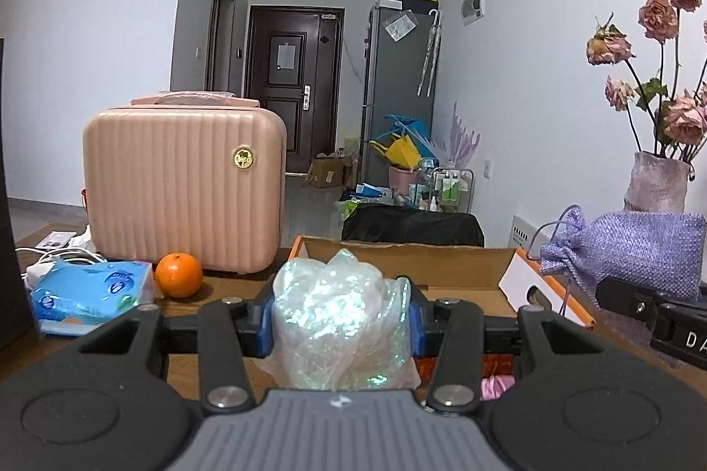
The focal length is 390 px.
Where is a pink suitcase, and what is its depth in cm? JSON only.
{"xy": [176, 177], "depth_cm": 49.7}
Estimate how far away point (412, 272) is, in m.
0.550
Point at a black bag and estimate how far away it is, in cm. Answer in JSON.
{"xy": [371, 222], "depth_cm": 136.0}
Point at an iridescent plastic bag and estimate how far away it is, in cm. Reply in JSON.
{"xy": [340, 320], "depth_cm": 11.3}
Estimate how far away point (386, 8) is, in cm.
287.6
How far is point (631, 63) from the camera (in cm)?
84.1
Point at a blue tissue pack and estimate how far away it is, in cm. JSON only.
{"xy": [72, 299], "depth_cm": 33.0}
